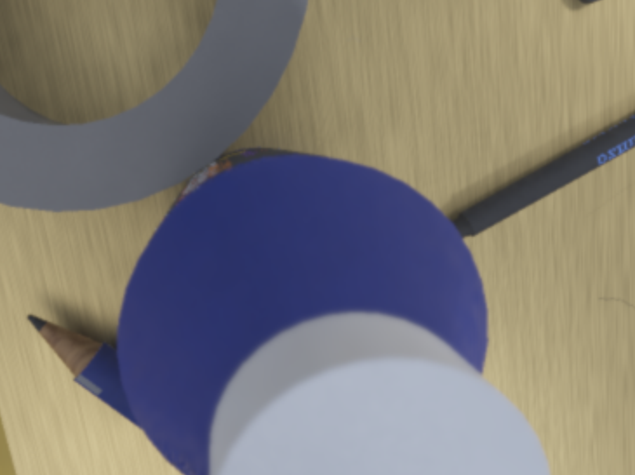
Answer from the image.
Need the closer of the surface at <627, 197> and the bottle seen at <334, 414> to the camera. Reply in plain English.
=> I'd say the bottle seen at <334, 414>.
Need the closer of the surface at <447, 63> and the surface at <216, 197> to the camera. Reply in plain English.
=> I'd say the surface at <216, 197>.
I need the actual distance from the surface at <447, 63> to the bottle seen at <334, 414>, not the on-screen one. Reply in plain English.
=> My estimate is 16.5 centimeters.
Please tell me the depth of the pen seen at <599, 150> as seen from the camera. Reply in plain English.
=> 19.8 centimeters.
Give the 3D distance separating the surface at <566, 84> and the pen seen at <599, 150>. Reply in plain English.
=> ~2.4 centimeters
How far is the surface at <100, 423> from me, looking through this camera? Reply in plain English.
=> Looks like 19.3 centimeters.
How far does the camera sit from the surface at <333, 141>? Reply in plain English.
=> Around 19.2 centimeters.
Tell me how far into the scene the surface at <122, 465> sits, measured from the camera. Reply in plain English.
=> The depth is 19.7 centimeters.
